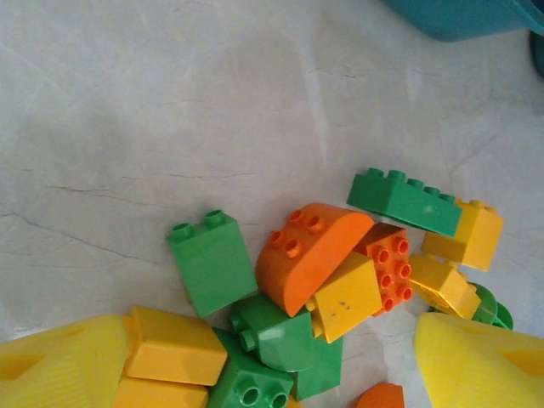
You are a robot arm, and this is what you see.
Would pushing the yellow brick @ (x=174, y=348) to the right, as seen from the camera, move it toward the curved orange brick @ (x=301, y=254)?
yes
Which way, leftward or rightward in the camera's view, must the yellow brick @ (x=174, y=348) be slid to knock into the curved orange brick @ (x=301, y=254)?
rightward
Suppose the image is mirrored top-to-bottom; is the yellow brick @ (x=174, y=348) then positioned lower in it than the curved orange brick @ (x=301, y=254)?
no
